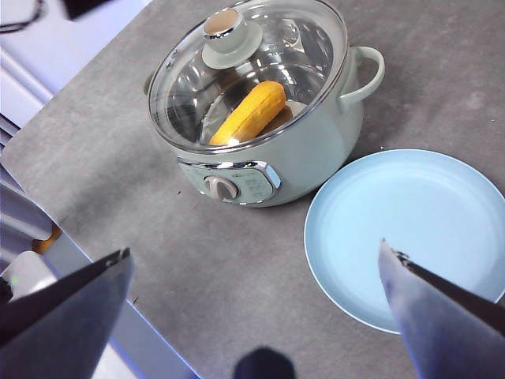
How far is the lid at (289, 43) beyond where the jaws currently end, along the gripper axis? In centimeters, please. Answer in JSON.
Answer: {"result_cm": 38.2}
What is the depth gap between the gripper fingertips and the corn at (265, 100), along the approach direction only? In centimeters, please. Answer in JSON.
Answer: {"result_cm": 33.4}
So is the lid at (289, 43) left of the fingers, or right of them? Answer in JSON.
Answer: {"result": "right"}
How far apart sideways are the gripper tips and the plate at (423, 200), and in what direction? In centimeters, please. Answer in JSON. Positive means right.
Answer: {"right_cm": 18.1}
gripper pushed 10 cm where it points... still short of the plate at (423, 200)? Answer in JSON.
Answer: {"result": true}
